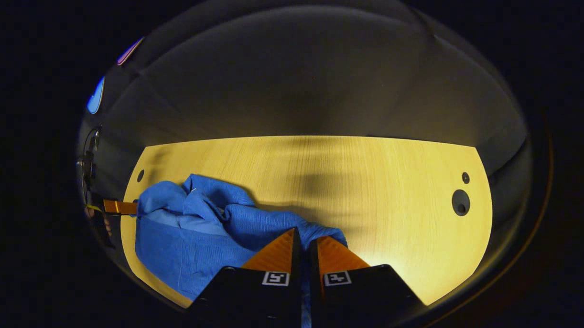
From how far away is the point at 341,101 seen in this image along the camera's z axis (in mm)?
155

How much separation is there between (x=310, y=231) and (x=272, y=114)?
0.17 meters

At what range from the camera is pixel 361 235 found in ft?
0.50

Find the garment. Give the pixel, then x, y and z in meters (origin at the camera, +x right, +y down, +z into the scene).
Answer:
[191,236], at (-0.137, 0.108, 0.151)

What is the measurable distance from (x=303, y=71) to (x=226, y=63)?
0.08 meters

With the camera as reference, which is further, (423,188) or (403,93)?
(423,188)

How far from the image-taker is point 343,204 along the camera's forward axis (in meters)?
0.18

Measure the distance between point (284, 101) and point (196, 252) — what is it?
249 millimetres

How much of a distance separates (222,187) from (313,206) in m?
0.13

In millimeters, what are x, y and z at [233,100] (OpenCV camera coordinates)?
(-76, -93, 173)

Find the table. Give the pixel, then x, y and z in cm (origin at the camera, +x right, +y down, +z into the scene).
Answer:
(373, 183), at (10.9, 3.0, 18.5)

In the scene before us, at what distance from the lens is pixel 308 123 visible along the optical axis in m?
0.21

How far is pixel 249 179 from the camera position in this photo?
0.23 m

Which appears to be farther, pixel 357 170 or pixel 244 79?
pixel 357 170

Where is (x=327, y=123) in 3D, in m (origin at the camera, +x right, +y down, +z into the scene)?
(0.049, -0.064, 0.205)

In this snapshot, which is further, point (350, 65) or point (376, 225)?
point (376, 225)

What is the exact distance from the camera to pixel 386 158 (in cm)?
20.0

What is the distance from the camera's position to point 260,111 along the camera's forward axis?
194 mm

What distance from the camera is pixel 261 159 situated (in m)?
0.25
